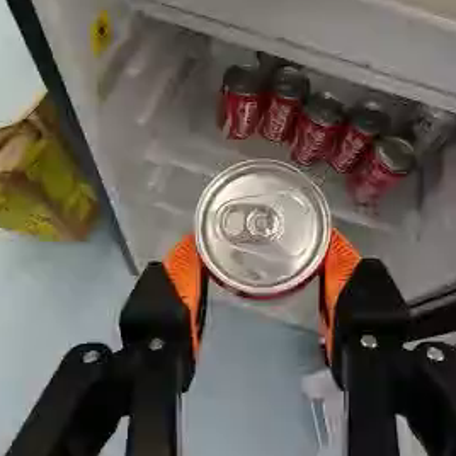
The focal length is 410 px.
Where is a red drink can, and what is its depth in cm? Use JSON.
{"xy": [240, 87], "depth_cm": 51.4}
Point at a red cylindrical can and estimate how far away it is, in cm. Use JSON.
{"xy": [290, 84], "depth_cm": 52.7}
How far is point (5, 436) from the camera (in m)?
0.696
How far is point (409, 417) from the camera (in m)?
0.119
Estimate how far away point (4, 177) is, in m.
0.691
